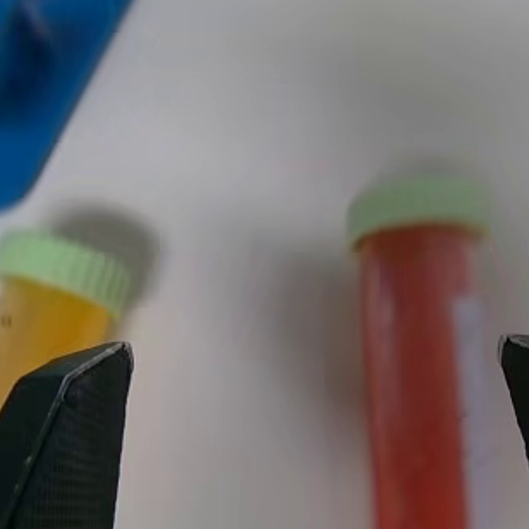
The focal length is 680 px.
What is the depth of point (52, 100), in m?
0.189
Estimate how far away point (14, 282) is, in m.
0.167
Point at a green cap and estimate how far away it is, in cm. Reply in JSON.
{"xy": [42, 258], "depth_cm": 16.5}
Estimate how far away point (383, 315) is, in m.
0.164
